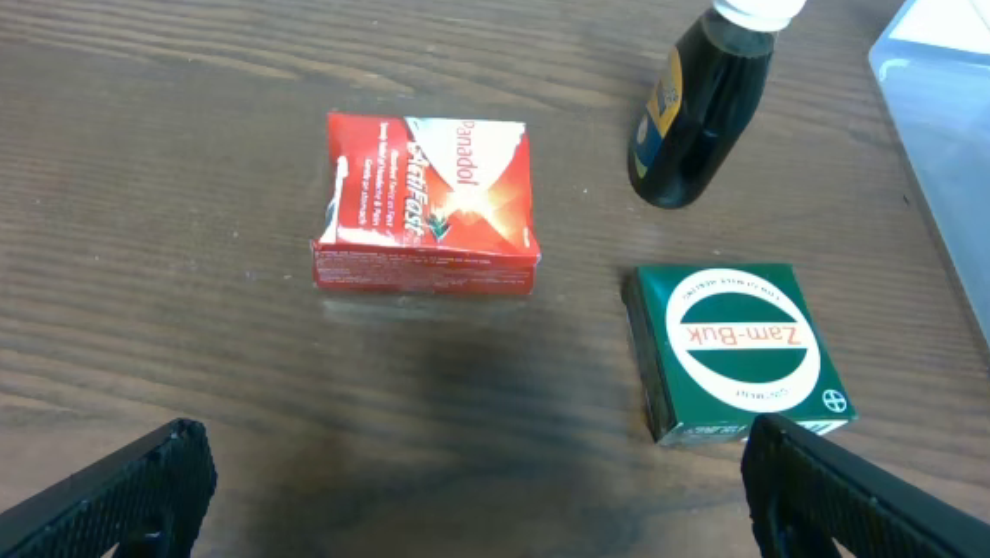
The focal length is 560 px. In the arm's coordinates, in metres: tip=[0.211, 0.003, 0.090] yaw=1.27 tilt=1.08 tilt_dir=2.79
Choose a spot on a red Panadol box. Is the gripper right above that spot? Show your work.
Red Panadol box: pixel (428, 214)
Going straight down, the gripper lands at: (428, 541)
Offset right in the picture: about -0.007 m
Offset up in the picture: about 0.107 m
Picture right, in the arm's axes = (cos(yaw), sin(yaw)) = (cos(1.27), sin(1.27)) = (0.296, 0.955)
Picture up, in the arm's axes = (-sin(yaw), cos(yaw)) = (-0.955, 0.296)
Move = offset right * picture right + offset up * picture up = -0.007 * (0.296, 0.955) + 0.107 * (-0.955, 0.296) = (-0.104, 0.025) m
Goal = tip + move = (0.211, 0.003) + (-0.104, 0.025) = (0.107, 0.028) m
Distance to move = sqrt((-0.104)^2 + 0.025^2) = 0.107 m
Lined up (within 0.02 m)? 0.107 >= 0.02, so no
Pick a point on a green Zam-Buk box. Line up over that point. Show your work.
Green Zam-Buk box: pixel (734, 364)
Going straight down, the gripper lands at: (428, 541)
Offset right in the picture: about 0.103 m
Offset up in the picture: about 0.054 m
Picture right, in the arm's axes = (cos(yaw), sin(yaw)) = (cos(1.27), sin(1.27)) = (0.296, 0.955)
Picture up, in the arm's axes = (-sin(yaw), cos(yaw)) = (-0.955, 0.296)
Move = offset right * picture right + offset up * picture up = 0.103 * (0.296, 0.955) + 0.054 * (-0.955, 0.296) = (-0.021, 0.114) m
Goal = tip + move = (0.211, 0.003) + (-0.021, 0.114) = (0.190, 0.117) m
Distance to move = sqrt((-0.021)^2 + 0.114^2) = 0.116 m
Lined up to begin with (within 0.02 m)? 0.116 >= 0.02, so no
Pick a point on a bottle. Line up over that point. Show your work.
Bottle: pixel (705, 99)
Going straight down, the gripper lands at: (428, 541)
Offset right in the picture: about 0.098 m
Offset up in the picture: about 0.148 m
Picture right, in the arm's axes = (cos(yaw), sin(yaw)) = (cos(1.27), sin(1.27)) = (0.296, 0.955)
Picture up, in the arm's axes = (-sin(yaw), cos(yaw)) = (-0.955, 0.296)
Move = offset right * picture right + offset up * picture up = 0.098 * (0.296, 0.955) + 0.148 * (-0.955, 0.296) = (-0.112, 0.137) m
Goal = tip + move = (0.211, 0.003) + (-0.112, 0.137) = (0.099, 0.140) m
Distance to move = sqrt((-0.112)^2 + 0.137^2) = 0.177 m
Lined up to begin with (within 0.02 m)? 0.177 >= 0.02, so no
